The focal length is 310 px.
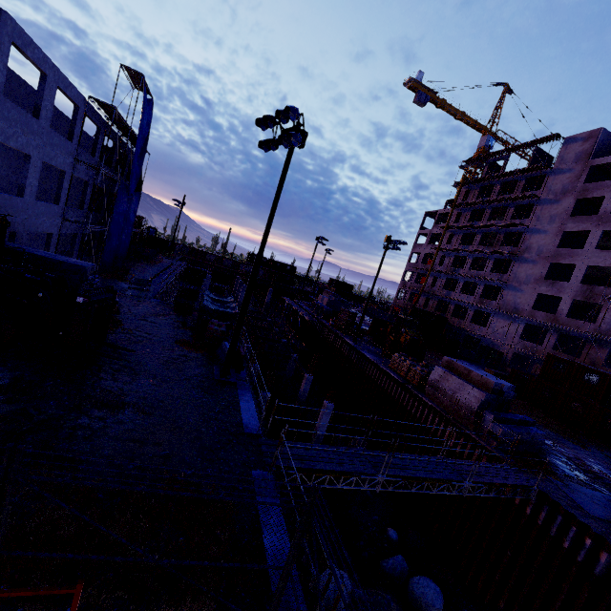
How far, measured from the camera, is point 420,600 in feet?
43.2

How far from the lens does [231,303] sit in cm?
2275

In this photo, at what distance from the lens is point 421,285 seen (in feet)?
193

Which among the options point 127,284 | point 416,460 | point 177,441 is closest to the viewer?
point 177,441

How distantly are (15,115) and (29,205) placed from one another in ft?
15.2

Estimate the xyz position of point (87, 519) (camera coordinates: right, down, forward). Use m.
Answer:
(-2.93, 2.87, 4.10)

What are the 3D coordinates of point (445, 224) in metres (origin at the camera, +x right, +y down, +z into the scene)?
(26.12, -15.07, 57.06)

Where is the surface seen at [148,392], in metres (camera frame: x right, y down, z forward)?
(-5.56, 3.09, 10.82)

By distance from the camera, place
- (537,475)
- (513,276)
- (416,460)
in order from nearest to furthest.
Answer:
(416,460) < (537,475) < (513,276)

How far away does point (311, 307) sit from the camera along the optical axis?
4466 cm

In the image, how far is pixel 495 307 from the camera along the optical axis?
1694 inches

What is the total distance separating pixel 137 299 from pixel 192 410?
1473 centimetres

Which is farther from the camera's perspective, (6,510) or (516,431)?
(516,431)

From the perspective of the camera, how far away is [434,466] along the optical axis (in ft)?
39.4

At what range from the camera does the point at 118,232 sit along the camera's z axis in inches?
1083

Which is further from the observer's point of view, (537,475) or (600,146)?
(600,146)

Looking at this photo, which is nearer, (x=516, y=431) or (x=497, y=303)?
(x=516, y=431)

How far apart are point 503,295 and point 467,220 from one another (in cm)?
1639

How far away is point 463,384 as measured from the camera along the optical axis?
1842 cm

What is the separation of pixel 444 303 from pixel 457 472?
47416 millimetres

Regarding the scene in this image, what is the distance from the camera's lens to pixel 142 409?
980cm

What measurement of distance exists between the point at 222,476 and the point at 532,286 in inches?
1767

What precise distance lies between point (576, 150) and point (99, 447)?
5520cm
